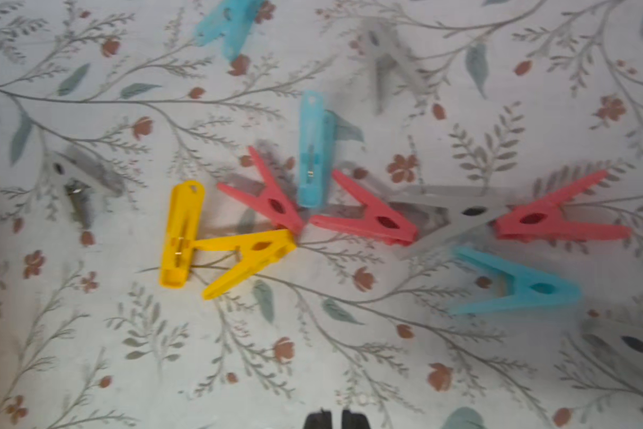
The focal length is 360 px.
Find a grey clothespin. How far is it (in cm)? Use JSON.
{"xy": [384, 53], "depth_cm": 20.1}
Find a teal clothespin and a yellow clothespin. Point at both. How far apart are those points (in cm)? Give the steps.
Teal clothespin: pixel (536, 287), depth ~ 16.2 cm
Yellow clothespin: pixel (189, 192), depth ~ 19.0 cm
Offset in the image plane ~ 17.4 cm
Depth offset = 19.0 - 16.2 = 2.8 cm
Distance = sqrt(offset in the image plane**2 + depth offset**2) = sqrt(17.4**2 + 2.8**2) = 17.6 cm
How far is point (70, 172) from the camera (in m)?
0.223
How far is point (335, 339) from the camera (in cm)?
18.1
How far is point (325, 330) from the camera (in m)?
0.183
